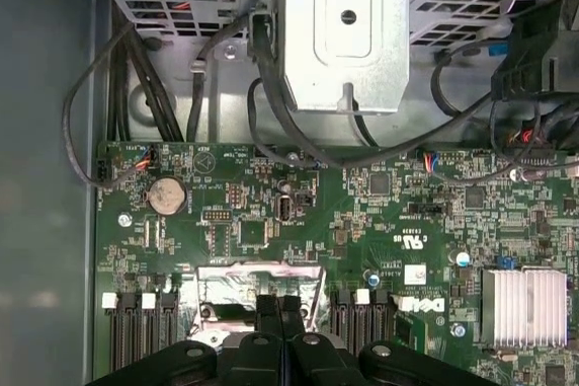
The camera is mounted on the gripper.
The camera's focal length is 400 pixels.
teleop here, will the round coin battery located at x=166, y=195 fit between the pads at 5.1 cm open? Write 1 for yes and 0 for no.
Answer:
1
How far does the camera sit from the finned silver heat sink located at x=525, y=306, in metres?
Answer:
approx. 0.229 m
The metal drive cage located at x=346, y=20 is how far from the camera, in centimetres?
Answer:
approx. 15.4 cm
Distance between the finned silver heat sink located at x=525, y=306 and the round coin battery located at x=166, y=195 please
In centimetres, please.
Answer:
approx. 21.5 cm
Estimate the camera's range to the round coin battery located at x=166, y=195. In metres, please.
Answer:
approx. 0.222 m
